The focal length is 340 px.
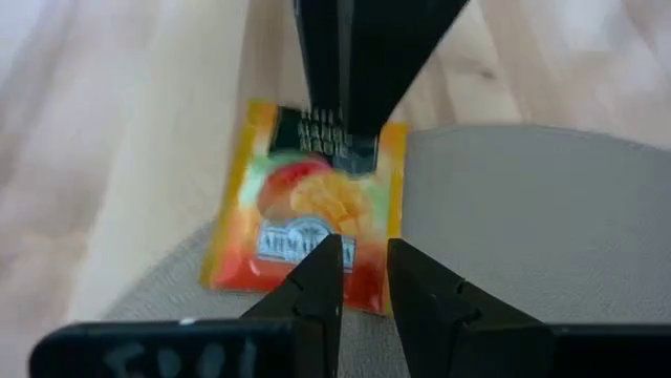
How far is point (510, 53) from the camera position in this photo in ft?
0.582

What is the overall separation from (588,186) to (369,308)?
108 mm

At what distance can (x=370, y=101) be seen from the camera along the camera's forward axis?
10.8 centimetres

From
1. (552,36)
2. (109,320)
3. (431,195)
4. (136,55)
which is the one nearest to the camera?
(109,320)

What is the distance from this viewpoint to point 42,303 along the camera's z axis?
0.354ft

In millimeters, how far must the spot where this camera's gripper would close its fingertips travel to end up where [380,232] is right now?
12

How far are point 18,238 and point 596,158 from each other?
0.753 feet

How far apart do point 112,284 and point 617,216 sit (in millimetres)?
190

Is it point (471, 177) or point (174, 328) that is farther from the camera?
point (471, 177)

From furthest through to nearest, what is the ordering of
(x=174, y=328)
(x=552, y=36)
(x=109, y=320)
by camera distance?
(x=552, y=36) > (x=109, y=320) > (x=174, y=328)

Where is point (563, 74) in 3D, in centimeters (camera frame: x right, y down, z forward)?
(11.6, -6.0, 17.3)

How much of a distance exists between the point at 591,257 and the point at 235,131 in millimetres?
149

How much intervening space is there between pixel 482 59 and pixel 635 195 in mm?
92

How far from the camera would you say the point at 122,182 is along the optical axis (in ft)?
0.424

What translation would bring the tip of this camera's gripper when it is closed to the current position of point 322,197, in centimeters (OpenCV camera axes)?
(-1.6, -1.7, 1.3)

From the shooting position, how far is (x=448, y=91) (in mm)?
162

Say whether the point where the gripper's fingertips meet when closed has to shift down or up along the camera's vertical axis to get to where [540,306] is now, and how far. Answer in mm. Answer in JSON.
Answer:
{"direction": "down", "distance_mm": 21}

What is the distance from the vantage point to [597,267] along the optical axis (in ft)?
0.410

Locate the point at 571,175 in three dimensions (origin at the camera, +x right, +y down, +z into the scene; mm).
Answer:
(100, -7, 144)

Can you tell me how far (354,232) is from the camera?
0.388ft

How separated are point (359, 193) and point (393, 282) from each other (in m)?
0.039

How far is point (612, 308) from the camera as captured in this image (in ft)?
0.388

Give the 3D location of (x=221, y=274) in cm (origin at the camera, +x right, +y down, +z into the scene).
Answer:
(-3.8, 2.7, 11.1)

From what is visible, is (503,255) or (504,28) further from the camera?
(504,28)

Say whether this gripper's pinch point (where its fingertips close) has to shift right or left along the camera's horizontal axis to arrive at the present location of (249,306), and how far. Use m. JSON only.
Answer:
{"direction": "left", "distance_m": 0.040}

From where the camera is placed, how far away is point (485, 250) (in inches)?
4.93

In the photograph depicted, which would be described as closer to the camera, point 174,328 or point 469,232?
point 174,328
